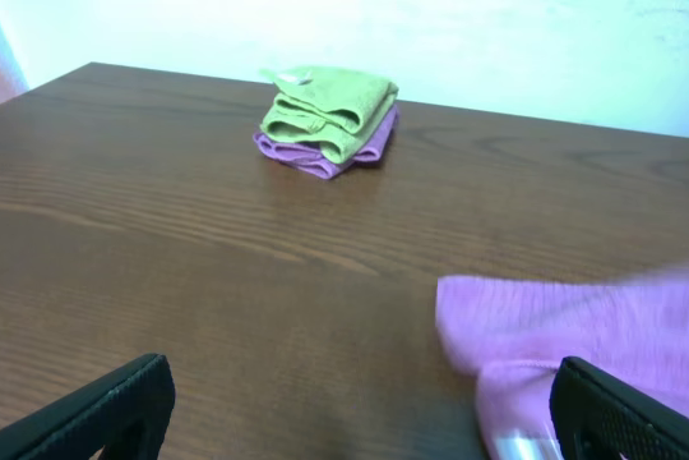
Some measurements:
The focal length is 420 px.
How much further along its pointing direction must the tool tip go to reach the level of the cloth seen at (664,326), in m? 0.157
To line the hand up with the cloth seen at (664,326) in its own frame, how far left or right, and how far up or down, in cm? right: 21.3, down: 11.3
